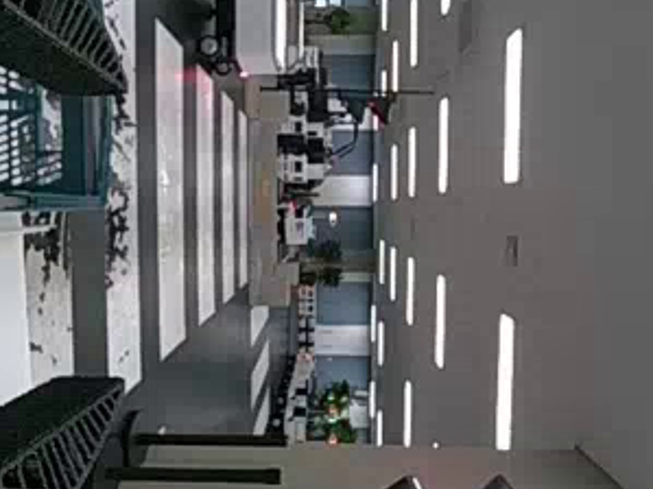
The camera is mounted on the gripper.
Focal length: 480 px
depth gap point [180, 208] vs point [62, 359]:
1.6 meters.
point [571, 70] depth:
3.1 meters.
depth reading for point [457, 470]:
2.8 meters.
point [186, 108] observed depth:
3.7 meters.
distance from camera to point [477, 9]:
5.0 meters.
